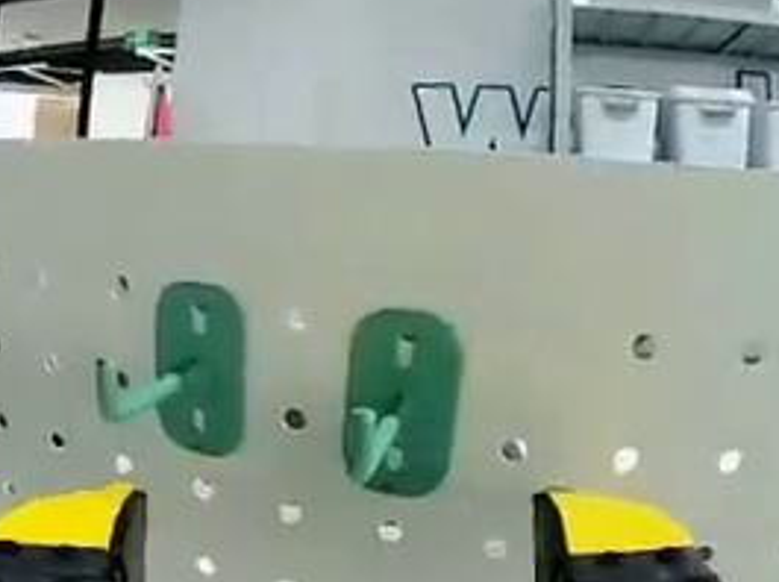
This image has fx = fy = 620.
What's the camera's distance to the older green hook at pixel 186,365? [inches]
The camera is separated from the older green hook at pixel 186,365 by 6 in.
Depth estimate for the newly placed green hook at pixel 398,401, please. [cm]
The newly placed green hook at pixel 398,401 is at a depth of 13 cm.
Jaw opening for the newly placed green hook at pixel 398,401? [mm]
Width-wise, the newly placed green hook at pixel 398,401 comes in at 25 mm.
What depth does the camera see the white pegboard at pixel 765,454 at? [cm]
The white pegboard at pixel 765,454 sits 11 cm from the camera.
